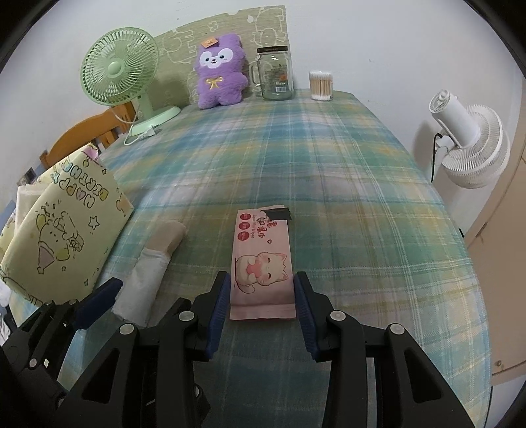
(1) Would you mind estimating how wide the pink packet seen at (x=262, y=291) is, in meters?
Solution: Roughly 0.039 m
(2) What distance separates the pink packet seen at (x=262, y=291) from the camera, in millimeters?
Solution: Roughly 118 mm
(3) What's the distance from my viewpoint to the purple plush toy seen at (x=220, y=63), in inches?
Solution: Roughly 14.5 in
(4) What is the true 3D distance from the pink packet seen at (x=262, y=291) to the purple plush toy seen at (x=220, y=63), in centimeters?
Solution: Roughly 51.3 cm
